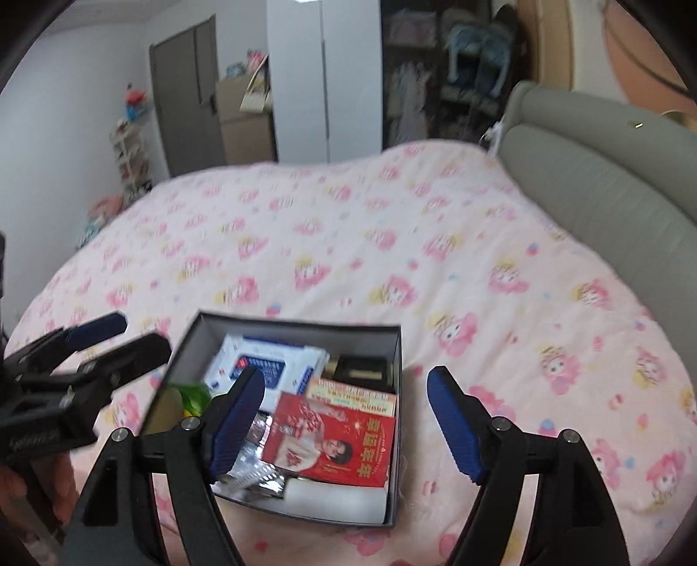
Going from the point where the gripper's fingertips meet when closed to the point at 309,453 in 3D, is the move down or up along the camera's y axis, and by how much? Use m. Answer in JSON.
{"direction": "down", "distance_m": 0.131}

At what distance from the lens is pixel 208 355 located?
38.1 cm

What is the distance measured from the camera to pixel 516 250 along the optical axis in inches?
18.78

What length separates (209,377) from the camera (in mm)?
337

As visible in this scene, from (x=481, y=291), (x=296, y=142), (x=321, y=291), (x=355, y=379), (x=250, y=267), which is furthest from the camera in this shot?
(x=296, y=142)

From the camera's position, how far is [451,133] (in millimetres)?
1545

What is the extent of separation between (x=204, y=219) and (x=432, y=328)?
76.8cm

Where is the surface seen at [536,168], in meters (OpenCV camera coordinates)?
(0.695, -0.470, 0.708)

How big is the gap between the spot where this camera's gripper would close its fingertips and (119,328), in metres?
0.18

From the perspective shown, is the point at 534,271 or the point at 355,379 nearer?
the point at 355,379

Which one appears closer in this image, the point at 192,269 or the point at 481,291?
the point at 481,291

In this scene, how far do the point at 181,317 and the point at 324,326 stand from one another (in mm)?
334

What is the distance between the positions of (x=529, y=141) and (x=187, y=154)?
295.3 centimetres

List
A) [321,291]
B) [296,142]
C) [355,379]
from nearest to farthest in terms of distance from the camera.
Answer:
[355,379] < [321,291] < [296,142]

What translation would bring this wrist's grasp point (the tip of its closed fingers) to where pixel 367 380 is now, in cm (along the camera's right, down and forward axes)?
(2.7, 6.7, 19.5)

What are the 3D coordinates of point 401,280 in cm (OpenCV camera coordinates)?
(11.5, -3.5, 53.3)

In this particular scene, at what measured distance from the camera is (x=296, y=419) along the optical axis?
0.905ft

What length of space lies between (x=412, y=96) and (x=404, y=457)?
1977mm

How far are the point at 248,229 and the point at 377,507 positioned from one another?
2.344ft

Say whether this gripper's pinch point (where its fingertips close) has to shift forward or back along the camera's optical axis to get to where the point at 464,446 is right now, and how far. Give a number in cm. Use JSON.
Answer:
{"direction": "back", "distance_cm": 5.6}

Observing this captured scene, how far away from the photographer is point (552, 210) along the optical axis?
62.4cm

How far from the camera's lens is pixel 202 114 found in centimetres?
191.5

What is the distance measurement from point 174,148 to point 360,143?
2.08 meters

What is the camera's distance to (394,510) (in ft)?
0.60

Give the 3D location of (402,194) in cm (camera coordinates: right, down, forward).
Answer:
(18.8, -33.3, 81.4)

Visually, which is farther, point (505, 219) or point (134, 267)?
point (134, 267)

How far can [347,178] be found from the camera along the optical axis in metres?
0.90
